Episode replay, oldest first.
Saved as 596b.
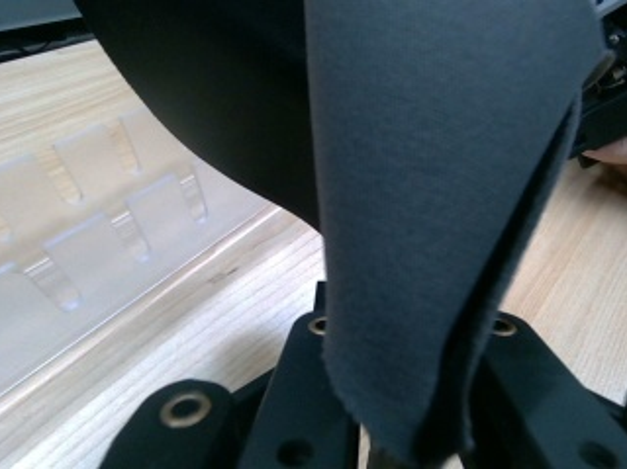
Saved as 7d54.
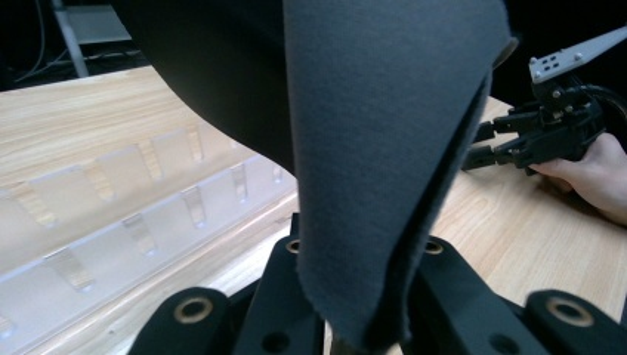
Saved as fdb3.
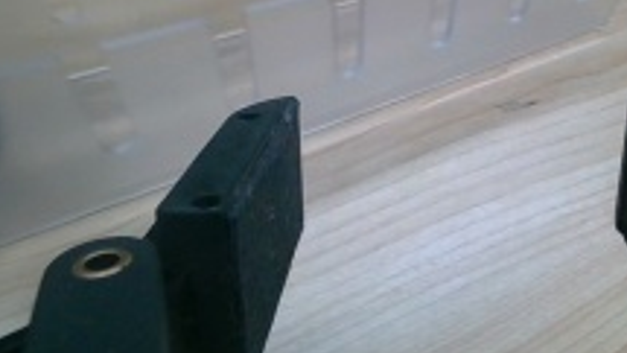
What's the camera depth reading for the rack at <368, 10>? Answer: roughly 0.199 m
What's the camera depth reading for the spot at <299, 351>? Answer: roughly 0.191 m
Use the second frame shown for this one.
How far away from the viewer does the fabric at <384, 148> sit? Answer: roughly 0.055 m
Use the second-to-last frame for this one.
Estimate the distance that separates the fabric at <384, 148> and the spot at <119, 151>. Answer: roughly 0.236 m
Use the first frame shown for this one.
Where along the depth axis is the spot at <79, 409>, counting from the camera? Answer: roughly 0.203 m
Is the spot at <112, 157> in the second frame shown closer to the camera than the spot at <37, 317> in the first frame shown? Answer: nope
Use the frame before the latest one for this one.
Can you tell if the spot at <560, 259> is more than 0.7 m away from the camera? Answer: nope
